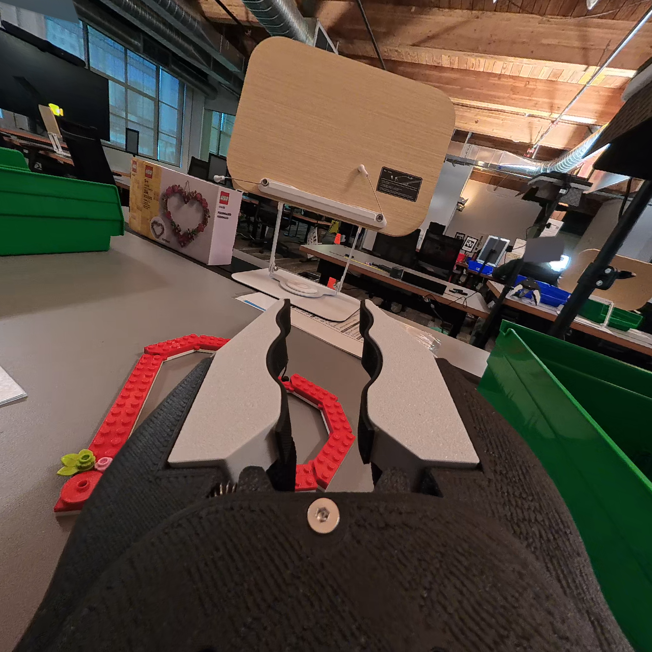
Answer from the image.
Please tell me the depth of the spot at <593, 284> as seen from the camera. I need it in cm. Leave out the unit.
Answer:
43.8
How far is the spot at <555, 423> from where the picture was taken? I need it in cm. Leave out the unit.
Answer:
16.8
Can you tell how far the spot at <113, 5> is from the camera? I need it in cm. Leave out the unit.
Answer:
408.2
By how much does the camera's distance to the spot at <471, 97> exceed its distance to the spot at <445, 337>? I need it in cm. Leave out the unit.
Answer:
387.9
